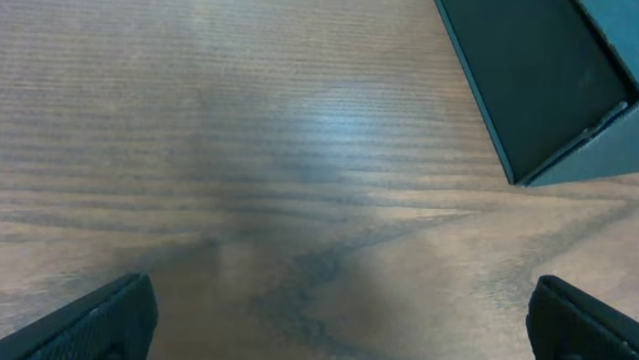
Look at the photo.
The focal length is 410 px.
forward distance from the gripper tips along the gripper's pointing direction to the box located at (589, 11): 104 millimetres
wrist-cam end effector alignment to the box: Right: 104 millimetres / up: 51 millimetres
